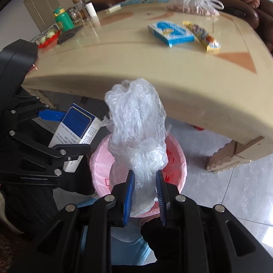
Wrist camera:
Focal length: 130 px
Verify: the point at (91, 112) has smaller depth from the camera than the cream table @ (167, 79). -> no
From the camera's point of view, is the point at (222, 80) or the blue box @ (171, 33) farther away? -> the blue box @ (171, 33)
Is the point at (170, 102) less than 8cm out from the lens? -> no
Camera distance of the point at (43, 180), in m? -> ~0.093m
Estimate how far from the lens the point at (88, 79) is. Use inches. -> ~9.1in
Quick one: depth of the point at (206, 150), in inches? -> ~22.0in
